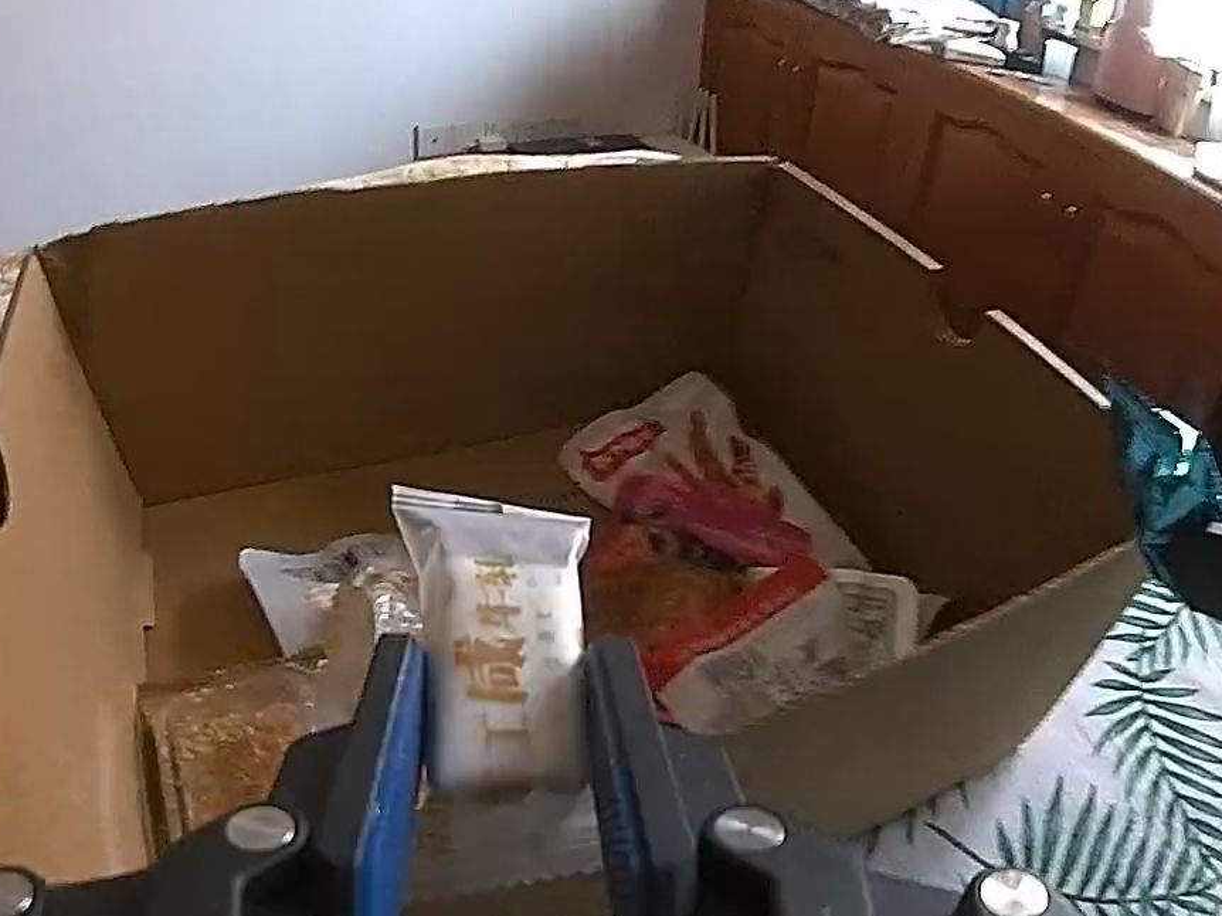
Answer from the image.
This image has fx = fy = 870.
To hold on to the part of the cardboard box at x=53, y=603 with a single half-width crop, which side should I cut away, left or right? Return JSON.
=> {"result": "right"}
The cardboard box at x=53, y=603 would linger in the frame longest under a pan in which direction, right or left? Return JSON.
=> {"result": "left"}
